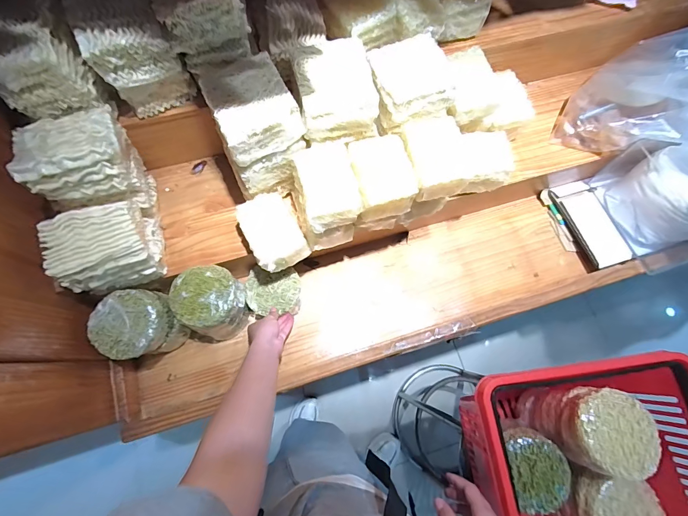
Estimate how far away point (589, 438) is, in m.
0.504
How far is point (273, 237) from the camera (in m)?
0.571
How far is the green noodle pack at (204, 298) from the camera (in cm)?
65.6
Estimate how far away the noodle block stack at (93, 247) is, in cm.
55.7
